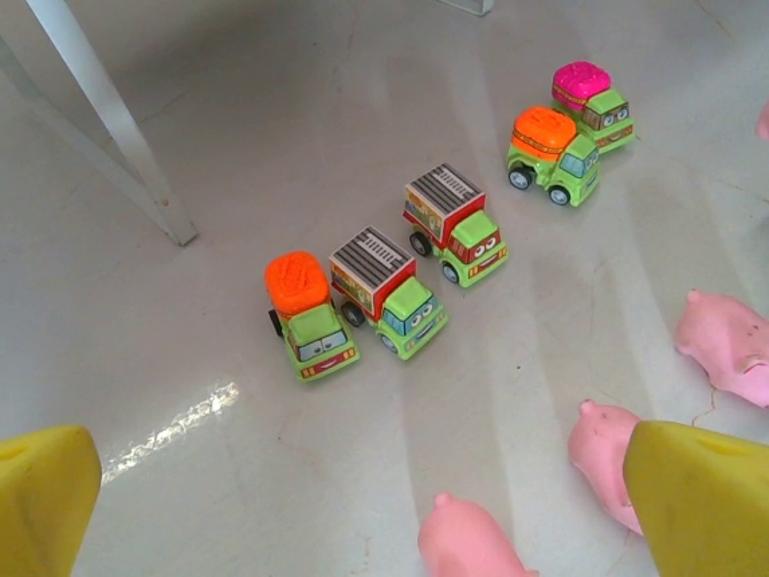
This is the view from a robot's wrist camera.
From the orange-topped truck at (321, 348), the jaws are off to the right as seen in the photo.
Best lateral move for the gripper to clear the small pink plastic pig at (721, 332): left.
